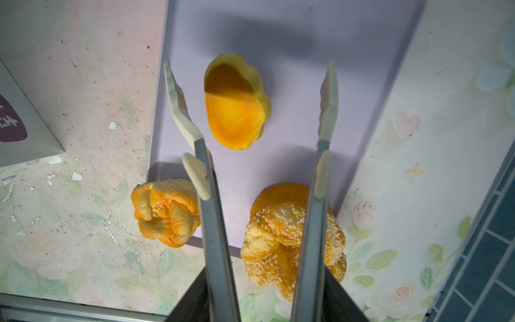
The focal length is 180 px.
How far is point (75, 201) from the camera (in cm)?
27.0
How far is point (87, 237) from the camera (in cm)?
28.7
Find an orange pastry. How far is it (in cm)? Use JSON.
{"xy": [165, 204], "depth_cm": 22.9}
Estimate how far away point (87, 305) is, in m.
0.326
